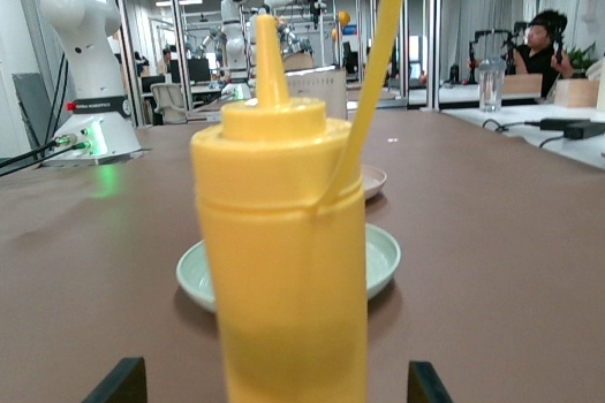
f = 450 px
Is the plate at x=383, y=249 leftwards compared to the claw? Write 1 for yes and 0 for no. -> 0
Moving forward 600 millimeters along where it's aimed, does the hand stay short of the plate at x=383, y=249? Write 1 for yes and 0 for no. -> 0
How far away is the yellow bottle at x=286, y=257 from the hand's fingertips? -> about 4.7 centimeters
